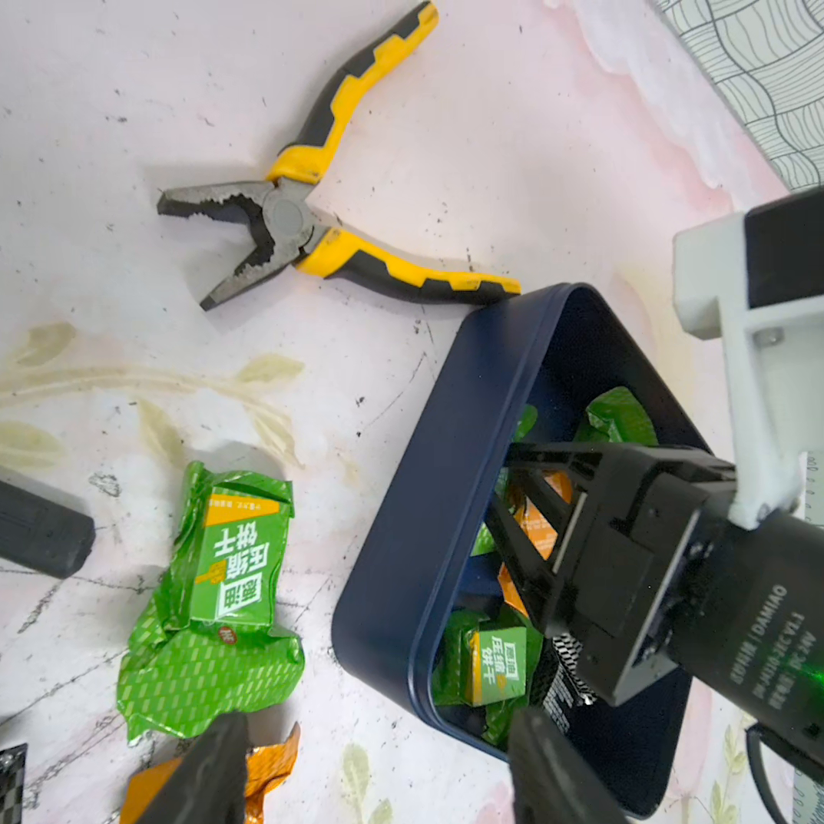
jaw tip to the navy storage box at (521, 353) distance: 0.157 meters
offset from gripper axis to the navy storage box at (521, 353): 0.058 meters right, 0.025 meters up
